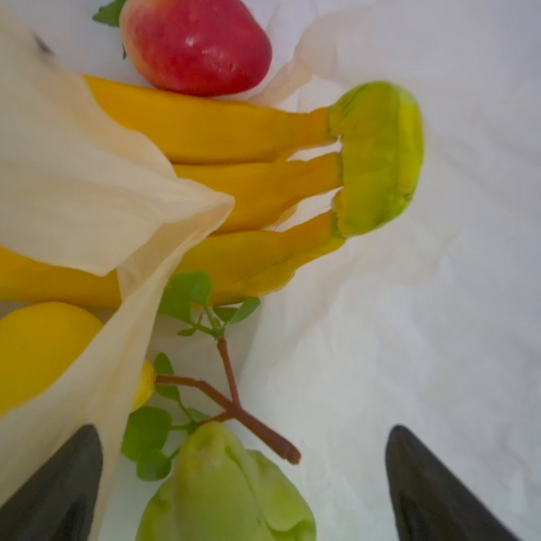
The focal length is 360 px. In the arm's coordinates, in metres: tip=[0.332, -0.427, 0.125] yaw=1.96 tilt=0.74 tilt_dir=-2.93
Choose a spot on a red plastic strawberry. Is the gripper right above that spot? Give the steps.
Red plastic strawberry: pixel (193, 28)
Going straight down, the gripper lands at: (213, 397)
Offset right in the image ~ -0.018 m
Offset up in the image ~ 0.159 m
Image right, in the arm's axes = (cos(yaw), sin(yaw)) = (cos(1.96), sin(1.96)) = (-0.379, 0.925)
Image up, in the arm's axes = (-sin(yaw), cos(yaw)) = (-0.925, -0.379)
Move = offset right * image right + offset up * image up = -0.018 * (-0.379, 0.925) + 0.159 * (-0.925, -0.379) = (-0.140, -0.077) m
Goal = tip + move = (0.332, -0.427) + (-0.140, -0.077) = (0.192, -0.504) m
Distance to move = sqrt((-0.140)**2 + (-0.077)**2) = 0.160 m
Lined up (within 0.02 m)? 0.160 >= 0.02, so no
